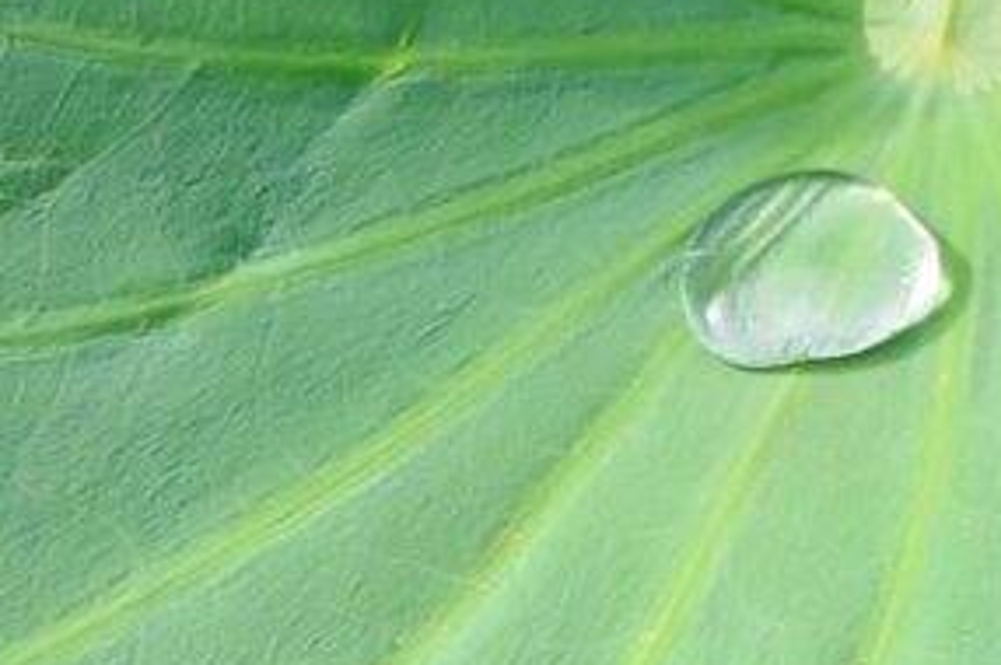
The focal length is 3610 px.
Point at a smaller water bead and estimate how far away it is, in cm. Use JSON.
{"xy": [810, 271], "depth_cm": 30.0}
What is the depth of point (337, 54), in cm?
29.3
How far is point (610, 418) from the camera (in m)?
0.30
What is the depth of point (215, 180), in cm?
29.2
